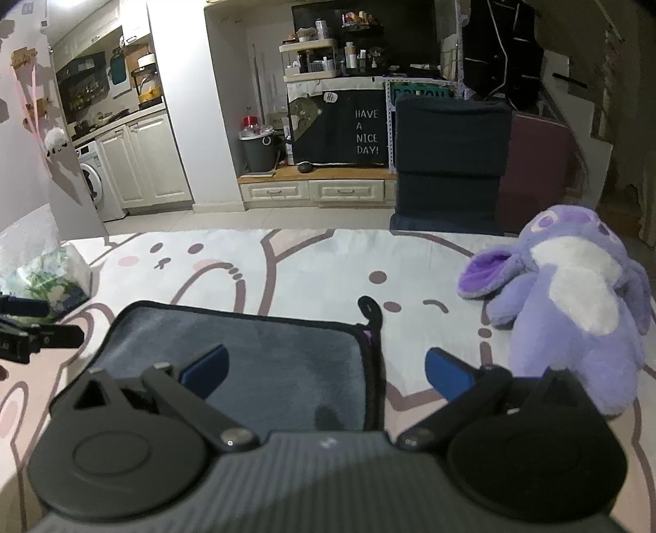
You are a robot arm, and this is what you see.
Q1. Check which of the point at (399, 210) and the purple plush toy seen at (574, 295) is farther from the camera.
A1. point at (399, 210)

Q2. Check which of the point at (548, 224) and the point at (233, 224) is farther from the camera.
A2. point at (233, 224)

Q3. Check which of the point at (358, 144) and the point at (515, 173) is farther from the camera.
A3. point at (358, 144)

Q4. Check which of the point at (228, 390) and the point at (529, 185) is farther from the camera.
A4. point at (529, 185)

